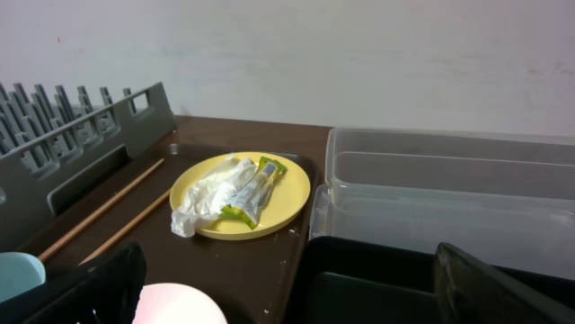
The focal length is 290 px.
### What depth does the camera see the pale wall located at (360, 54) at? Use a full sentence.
The pale wall located at (360, 54) lies at roughly 53.9cm from the camera.

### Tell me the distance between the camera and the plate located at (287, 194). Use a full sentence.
The camera is separated from the plate located at (287, 194) by 39.0cm.

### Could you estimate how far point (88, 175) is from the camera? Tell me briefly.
The z-distance from the camera to point (88, 175) is 42.0cm.

